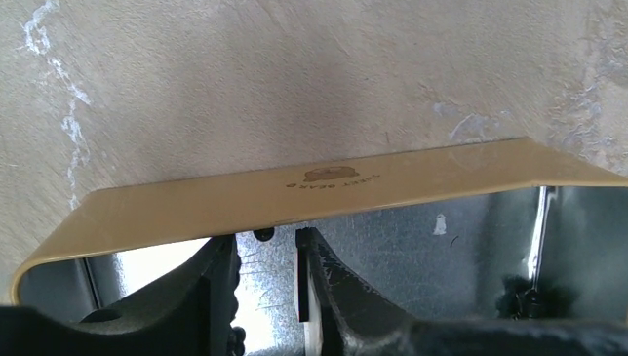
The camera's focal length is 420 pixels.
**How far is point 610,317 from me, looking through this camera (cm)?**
15.5 centimetres

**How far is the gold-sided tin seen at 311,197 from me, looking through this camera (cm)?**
12.5 centimetres

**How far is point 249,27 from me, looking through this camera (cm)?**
14.2 centimetres

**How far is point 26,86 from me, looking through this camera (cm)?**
13.6 centimetres

